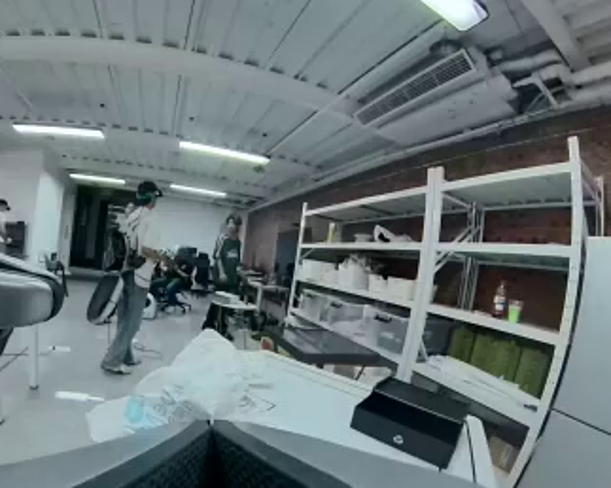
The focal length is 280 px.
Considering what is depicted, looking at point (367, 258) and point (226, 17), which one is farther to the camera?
point (367, 258)

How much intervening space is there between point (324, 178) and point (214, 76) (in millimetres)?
2706

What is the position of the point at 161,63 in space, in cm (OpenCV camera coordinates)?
(-115.4, -165.7, 212.0)

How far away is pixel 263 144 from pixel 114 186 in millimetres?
3005

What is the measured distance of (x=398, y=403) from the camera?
2.304 ft

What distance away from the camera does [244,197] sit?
597.1cm

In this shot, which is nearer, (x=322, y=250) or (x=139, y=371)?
(x=139, y=371)

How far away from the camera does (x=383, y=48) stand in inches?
86.76

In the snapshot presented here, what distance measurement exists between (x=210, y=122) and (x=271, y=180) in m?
2.402

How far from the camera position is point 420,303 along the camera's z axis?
213.5cm

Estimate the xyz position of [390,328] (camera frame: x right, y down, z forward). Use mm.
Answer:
(704, 658, 2314)

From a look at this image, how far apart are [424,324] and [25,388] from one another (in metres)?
2.981

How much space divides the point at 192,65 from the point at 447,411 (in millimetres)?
2891

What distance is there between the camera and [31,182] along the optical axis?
11.670 ft

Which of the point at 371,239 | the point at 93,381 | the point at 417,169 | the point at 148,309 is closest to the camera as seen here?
the point at 93,381

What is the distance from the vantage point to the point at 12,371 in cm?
130.9

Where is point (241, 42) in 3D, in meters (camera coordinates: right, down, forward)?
(-0.440, -1.732, 2.176)

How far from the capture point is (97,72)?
2.268 m

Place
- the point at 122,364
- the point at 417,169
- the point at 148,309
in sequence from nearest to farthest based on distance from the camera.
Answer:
the point at 122,364
the point at 417,169
the point at 148,309

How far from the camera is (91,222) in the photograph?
4.391m

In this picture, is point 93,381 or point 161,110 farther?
point 161,110

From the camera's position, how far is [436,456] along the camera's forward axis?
20.87 inches

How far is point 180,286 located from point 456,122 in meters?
4.579
